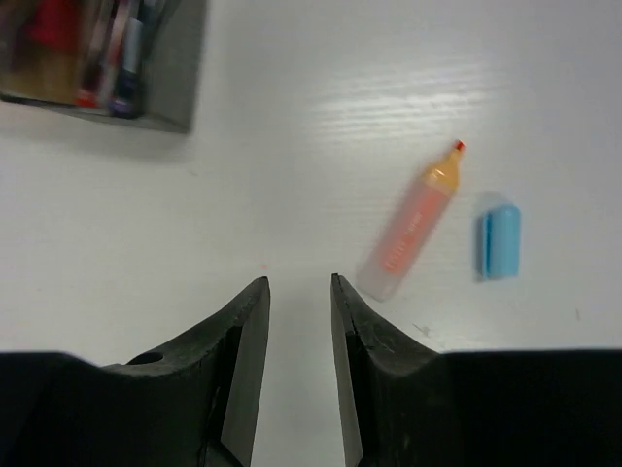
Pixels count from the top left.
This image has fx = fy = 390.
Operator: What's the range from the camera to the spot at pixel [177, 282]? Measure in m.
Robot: ~0.252 m
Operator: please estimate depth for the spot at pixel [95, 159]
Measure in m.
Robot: ~0.249 m
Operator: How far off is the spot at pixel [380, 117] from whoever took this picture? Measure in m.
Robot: ~0.232 m
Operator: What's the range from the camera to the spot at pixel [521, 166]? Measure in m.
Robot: ~0.228 m
